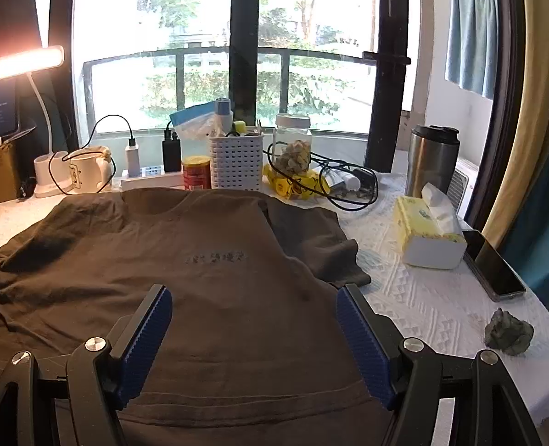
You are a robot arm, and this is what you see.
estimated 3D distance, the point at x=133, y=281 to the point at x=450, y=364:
32.6 centimeters
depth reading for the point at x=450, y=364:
6.8 centimeters
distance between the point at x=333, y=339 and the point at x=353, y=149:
57.2 centimeters
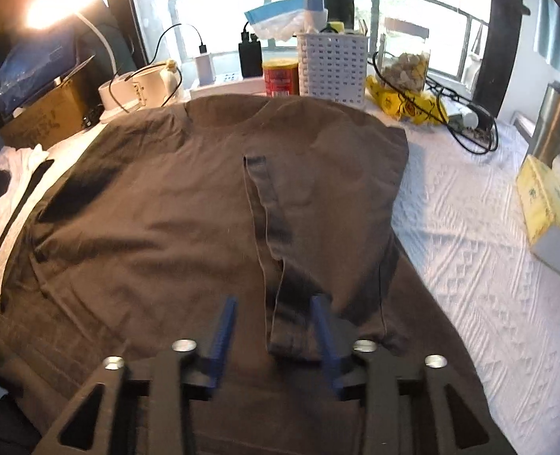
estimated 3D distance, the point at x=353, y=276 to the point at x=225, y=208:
11.7 centimeters
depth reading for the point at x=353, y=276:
15.2 centimeters
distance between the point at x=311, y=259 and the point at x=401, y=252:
6.5 centimeters
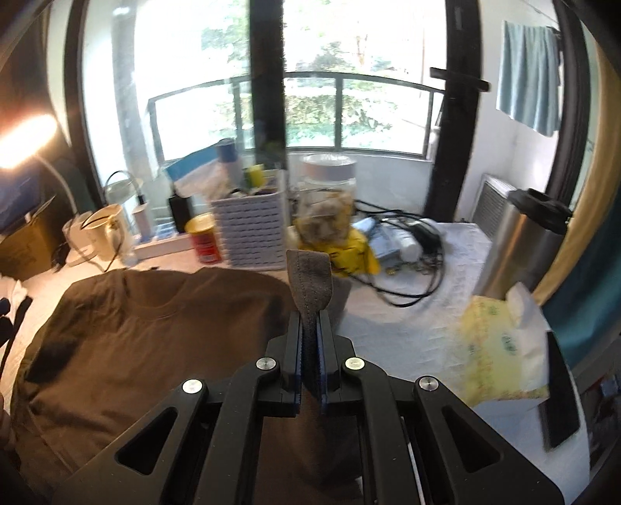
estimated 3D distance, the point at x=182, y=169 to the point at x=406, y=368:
37.5 centimeters
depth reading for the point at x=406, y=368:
21.0 centimeters
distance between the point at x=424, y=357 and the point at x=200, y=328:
25.1 centimeters
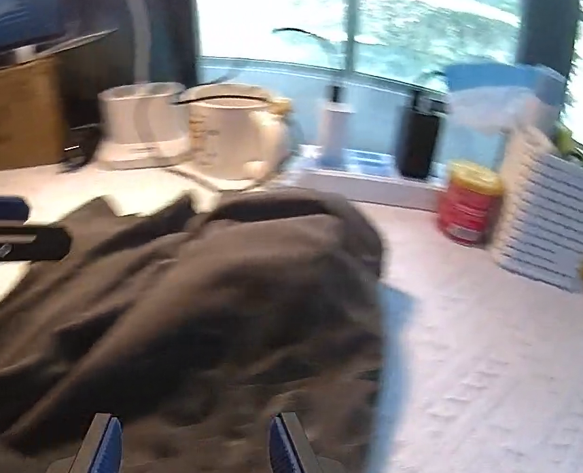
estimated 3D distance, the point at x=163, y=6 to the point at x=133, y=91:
11.8 centimeters
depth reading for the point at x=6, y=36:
34.5 centimeters
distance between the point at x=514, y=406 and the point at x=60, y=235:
28.1 centimeters
